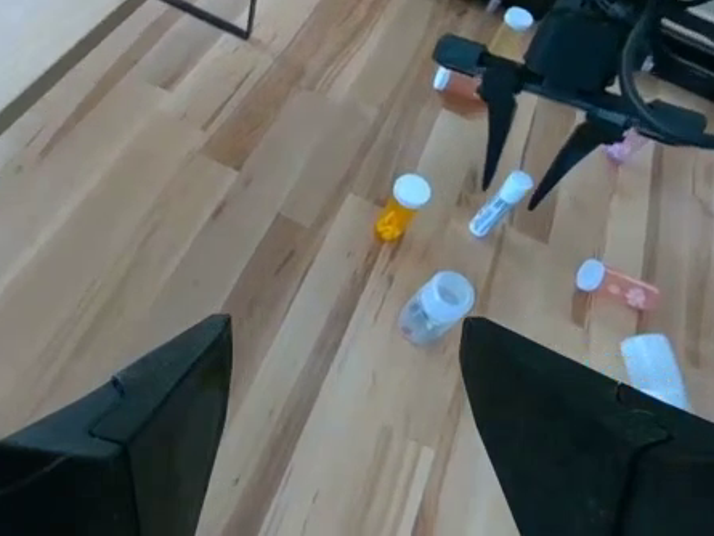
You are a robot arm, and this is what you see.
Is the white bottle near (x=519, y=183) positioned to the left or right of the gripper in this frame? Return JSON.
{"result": "right"}
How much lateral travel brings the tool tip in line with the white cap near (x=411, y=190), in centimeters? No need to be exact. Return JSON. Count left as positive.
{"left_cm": -6}
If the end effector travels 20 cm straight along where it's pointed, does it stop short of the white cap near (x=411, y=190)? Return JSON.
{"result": true}
